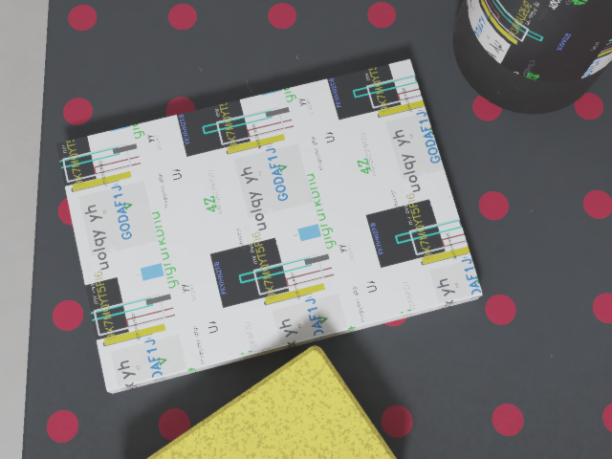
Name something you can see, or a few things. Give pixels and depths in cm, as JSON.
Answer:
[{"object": "book", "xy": [263, 225], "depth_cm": 41.7}]

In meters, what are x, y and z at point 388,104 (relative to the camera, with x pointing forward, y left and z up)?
(0.431, -0.039, 0.059)

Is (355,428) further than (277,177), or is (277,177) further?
(277,177)

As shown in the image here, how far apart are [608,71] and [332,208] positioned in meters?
0.158

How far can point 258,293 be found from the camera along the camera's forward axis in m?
0.409

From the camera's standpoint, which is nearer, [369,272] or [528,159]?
[369,272]

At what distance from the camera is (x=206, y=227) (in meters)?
0.416

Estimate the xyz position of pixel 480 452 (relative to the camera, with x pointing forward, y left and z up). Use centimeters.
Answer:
(40.6, -7.8, -10.0)

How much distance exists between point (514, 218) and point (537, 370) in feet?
0.237

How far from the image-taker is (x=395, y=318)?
414 millimetres

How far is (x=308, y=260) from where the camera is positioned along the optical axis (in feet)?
1.354

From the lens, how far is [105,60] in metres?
0.450

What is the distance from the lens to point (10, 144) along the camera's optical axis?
1252mm

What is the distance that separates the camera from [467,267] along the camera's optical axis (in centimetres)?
41.3

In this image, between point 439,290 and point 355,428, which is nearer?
point 355,428

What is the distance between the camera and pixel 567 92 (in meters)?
0.421

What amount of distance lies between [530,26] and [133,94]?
0.634ft

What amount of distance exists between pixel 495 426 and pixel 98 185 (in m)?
0.213
